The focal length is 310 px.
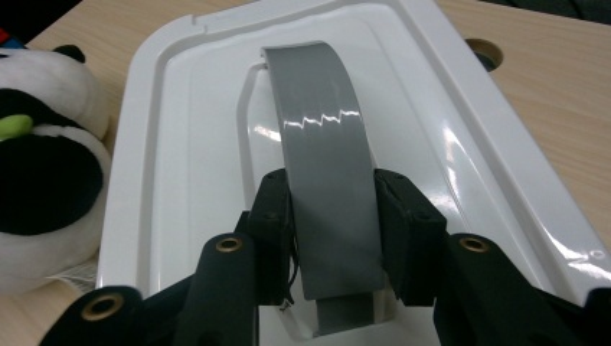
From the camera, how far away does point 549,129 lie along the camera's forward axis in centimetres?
26.4

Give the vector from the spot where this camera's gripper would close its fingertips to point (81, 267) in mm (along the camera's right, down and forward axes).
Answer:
(-181, 66, 127)

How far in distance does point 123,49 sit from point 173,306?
1.441ft

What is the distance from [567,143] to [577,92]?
0.192ft

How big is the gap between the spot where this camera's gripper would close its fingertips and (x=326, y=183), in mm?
18

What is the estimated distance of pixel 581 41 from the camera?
30.3 cm

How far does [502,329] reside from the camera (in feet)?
0.158

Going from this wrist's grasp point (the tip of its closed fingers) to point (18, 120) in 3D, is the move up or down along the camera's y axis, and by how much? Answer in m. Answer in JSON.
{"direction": "up", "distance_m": 0.041}

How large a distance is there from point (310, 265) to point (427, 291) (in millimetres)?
33

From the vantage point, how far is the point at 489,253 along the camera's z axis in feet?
0.223

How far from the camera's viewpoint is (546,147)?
255 millimetres

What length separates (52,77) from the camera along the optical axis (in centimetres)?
25.9

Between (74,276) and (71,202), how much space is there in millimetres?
60

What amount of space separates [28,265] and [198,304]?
9.23 inches

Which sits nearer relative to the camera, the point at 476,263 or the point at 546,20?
the point at 476,263

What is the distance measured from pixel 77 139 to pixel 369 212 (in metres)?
0.242

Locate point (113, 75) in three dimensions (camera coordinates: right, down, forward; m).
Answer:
(-0.234, -0.118, 0.380)

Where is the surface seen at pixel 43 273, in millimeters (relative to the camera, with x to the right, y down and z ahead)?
(-186, 72, 222)

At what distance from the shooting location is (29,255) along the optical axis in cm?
20.8

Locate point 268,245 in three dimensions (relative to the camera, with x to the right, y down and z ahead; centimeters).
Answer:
(-0.9, 1.8, 7.6)

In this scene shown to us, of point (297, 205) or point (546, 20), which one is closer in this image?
point (297, 205)

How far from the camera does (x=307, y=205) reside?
9.5 cm

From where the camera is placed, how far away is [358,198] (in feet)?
0.313

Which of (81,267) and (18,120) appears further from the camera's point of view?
(81,267)

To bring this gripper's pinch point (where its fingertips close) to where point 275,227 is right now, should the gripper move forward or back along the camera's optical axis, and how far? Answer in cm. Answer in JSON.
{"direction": "back", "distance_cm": 3.8}

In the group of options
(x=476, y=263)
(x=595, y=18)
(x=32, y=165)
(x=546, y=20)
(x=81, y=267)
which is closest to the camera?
(x=476, y=263)

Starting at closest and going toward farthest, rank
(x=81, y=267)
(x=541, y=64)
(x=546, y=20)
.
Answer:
(x=81, y=267) → (x=541, y=64) → (x=546, y=20)
